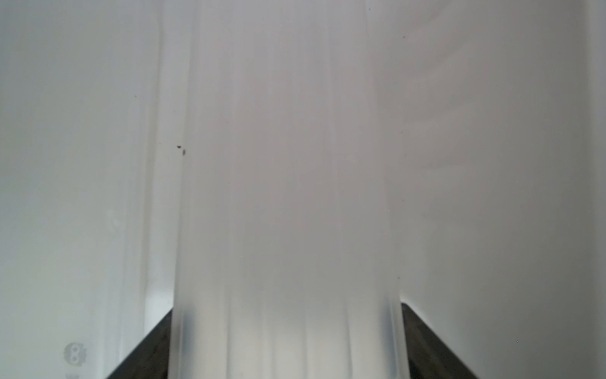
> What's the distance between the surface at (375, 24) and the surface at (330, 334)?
13.0 cm or so.
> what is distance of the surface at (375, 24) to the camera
12.6 cm or so.
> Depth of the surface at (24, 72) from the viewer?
Approximately 11.6 cm.
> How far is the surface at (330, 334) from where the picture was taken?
I'd say 8.3 cm.
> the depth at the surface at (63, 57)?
That's 11.7 cm.
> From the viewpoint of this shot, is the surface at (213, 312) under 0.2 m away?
yes
